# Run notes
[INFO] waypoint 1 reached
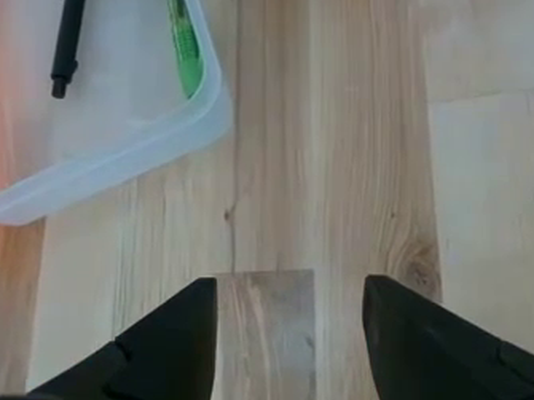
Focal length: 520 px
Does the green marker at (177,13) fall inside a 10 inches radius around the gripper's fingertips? Yes
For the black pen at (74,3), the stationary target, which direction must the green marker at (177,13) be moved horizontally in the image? left
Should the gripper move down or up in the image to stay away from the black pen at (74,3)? down
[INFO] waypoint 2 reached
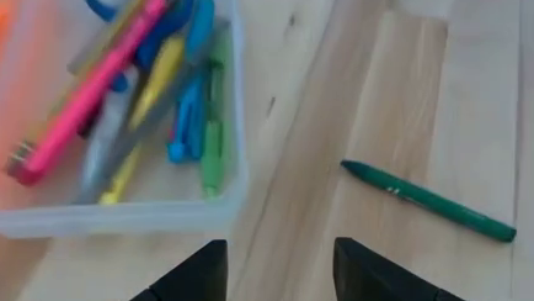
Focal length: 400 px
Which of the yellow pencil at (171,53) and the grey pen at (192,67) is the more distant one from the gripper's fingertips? yellow pencil
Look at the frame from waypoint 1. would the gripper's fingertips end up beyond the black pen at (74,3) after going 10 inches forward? Yes
